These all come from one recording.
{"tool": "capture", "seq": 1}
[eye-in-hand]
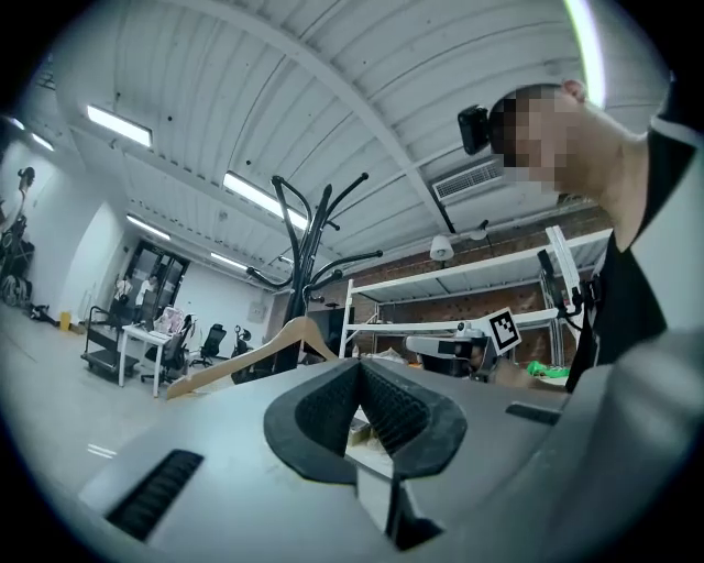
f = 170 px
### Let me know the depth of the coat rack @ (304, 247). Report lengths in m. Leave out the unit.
0.42

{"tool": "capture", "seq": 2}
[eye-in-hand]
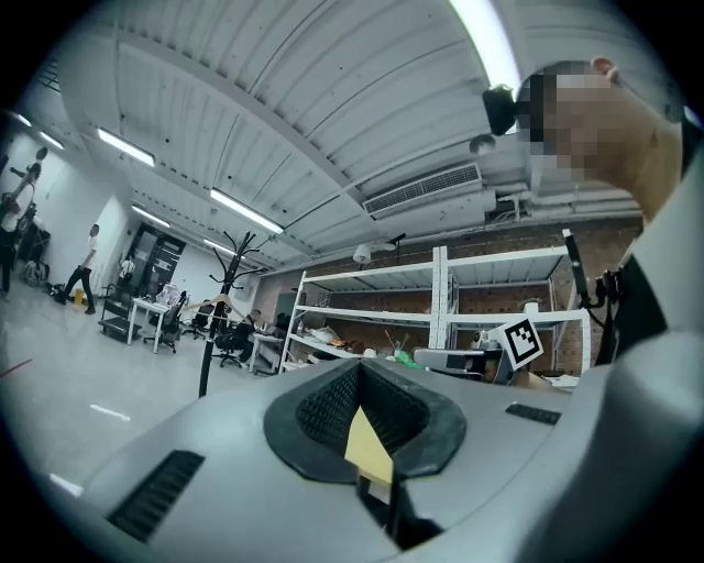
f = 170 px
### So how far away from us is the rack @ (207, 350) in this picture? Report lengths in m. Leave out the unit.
0.77

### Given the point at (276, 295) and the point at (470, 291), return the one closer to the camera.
point at (470, 291)

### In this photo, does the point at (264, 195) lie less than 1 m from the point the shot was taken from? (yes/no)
No.

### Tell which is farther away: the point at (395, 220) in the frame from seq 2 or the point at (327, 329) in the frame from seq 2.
point at (327, 329) in the frame from seq 2

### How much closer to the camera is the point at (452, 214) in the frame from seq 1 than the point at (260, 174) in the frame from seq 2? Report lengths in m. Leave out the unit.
0.29

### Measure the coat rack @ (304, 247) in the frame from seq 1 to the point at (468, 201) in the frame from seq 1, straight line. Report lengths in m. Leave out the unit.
1.68

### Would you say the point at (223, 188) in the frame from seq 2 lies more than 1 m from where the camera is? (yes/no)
Yes.

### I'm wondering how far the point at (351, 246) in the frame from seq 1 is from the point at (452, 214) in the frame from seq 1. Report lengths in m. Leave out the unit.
1.76

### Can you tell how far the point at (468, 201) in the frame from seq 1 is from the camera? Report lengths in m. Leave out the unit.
1.34

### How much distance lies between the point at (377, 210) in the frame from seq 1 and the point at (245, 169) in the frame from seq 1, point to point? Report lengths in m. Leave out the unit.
1.72

